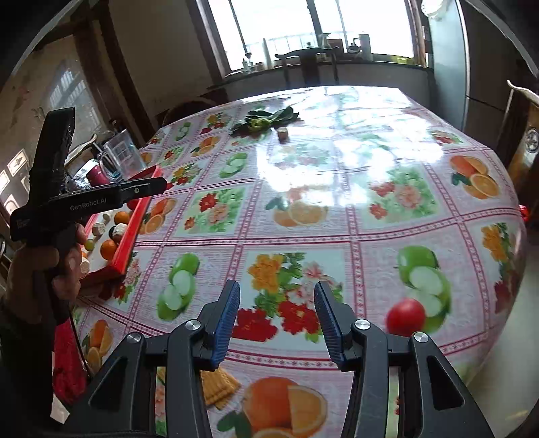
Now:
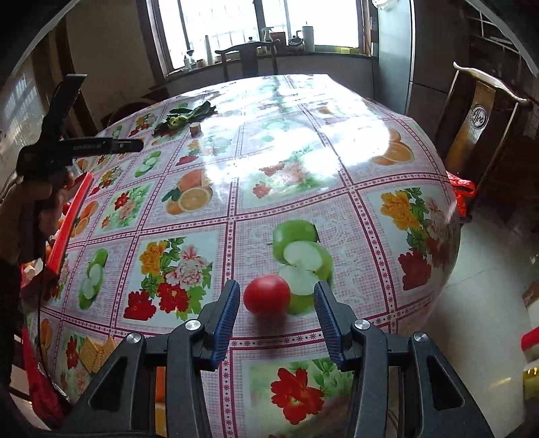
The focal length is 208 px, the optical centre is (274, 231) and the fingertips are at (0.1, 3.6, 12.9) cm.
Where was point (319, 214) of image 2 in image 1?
[436, 241]
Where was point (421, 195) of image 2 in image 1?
[507, 230]
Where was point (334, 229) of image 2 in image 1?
[449, 258]
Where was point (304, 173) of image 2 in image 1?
[416, 198]
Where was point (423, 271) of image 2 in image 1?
[506, 297]
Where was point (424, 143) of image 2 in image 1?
[504, 177]
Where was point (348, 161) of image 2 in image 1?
[451, 191]
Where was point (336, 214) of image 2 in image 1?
[449, 243]
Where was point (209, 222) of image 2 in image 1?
[331, 239]
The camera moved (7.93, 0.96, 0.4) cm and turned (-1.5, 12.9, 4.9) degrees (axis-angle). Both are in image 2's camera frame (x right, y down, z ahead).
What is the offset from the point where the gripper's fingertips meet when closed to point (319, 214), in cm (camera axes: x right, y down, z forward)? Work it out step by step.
Same point in image 1: (436, 241)
Lens distortion: too large to triangulate
Depth ~ 18.7 cm
Right of the camera = (x - centre x) * depth / focal length = (319 - 274) * 18.7 / 208 = 4.0 cm
Down from the camera = (y - centre y) * depth / focal length = (214 - 231) * 18.7 / 208 = -1.5 cm
Offset = (right, down, depth) - fingertips = (4.0, -1.5, 18.7) - (0.1, 3.6, 12.9) = (3.9, -5.1, 5.8) cm
Between the fingers? no
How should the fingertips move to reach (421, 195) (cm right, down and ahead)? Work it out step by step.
Same point in image 1: (507, 230)
Lens distortion: too large to triangulate
Depth ~ 16.5 cm
Right of the camera ~ 14.4 cm
Down from the camera ~ -3.5 cm
Offset = (right, down, depth) - fingertips = (14.4, -3.5, 16.5) - (0.1, 3.6, 12.9) = (14.3, -7.1, 3.6) cm
Between the fingers? no
